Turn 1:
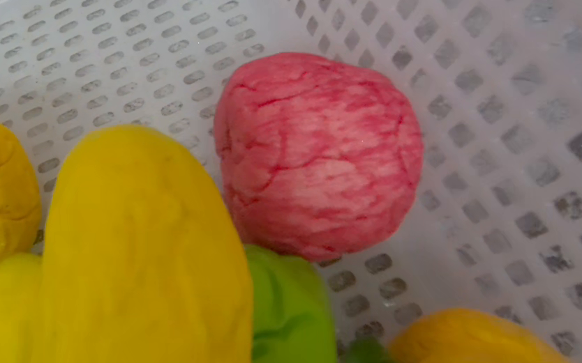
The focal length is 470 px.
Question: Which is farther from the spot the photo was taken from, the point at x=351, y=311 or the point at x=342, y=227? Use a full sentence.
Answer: When the point at x=351, y=311 and the point at x=342, y=227 are compared by camera distance, the farther is the point at x=351, y=311.

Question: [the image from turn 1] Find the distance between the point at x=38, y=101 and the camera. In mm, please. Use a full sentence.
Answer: The distance between the lens and the point at x=38, y=101 is 207 mm.

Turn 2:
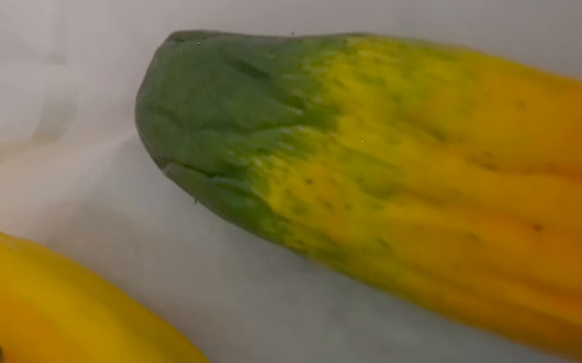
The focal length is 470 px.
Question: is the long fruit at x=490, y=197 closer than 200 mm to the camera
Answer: yes

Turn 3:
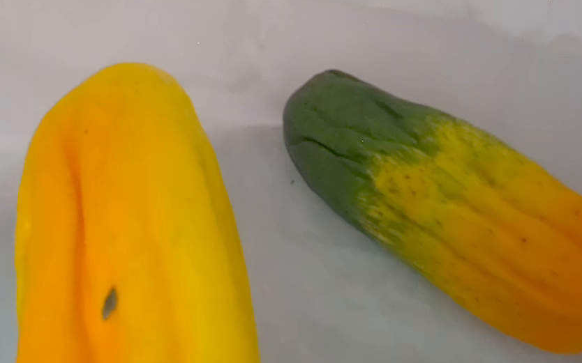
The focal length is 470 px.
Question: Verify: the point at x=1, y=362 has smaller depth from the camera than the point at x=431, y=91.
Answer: yes

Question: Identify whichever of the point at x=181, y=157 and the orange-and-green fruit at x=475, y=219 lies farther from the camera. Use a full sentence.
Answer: Out of the point at x=181, y=157 and the orange-and-green fruit at x=475, y=219, the one further from the camera is the orange-and-green fruit at x=475, y=219.

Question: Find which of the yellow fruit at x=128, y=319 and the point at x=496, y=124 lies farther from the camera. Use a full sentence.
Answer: Comparing the yellow fruit at x=128, y=319 with the point at x=496, y=124, the object at greater depth is the point at x=496, y=124.

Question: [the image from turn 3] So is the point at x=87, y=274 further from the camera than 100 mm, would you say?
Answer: no

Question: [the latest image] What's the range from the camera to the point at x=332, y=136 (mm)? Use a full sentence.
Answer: The range from the camera to the point at x=332, y=136 is 207 mm.

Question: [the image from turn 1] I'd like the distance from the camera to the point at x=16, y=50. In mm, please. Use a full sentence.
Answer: The camera sees the point at x=16, y=50 at a depth of 215 mm.

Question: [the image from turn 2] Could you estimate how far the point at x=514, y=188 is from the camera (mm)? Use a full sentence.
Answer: The point at x=514, y=188 has a depth from the camera of 98 mm.

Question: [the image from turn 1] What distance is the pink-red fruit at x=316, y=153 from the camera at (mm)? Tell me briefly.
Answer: The depth of the pink-red fruit at x=316, y=153 is 149 mm.

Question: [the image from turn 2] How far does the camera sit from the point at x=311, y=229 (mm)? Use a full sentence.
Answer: The distance between the lens and the point at x=311, y=229 is 110 mm.

